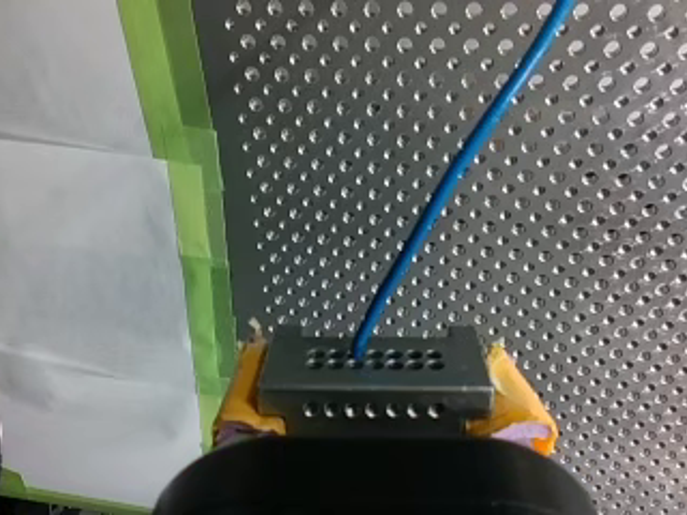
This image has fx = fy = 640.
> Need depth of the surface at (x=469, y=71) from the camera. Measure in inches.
15.6 inches
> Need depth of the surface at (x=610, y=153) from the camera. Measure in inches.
15.8 inches
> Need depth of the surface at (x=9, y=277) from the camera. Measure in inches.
23.6 inches
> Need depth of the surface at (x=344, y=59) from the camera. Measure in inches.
16.1 inches
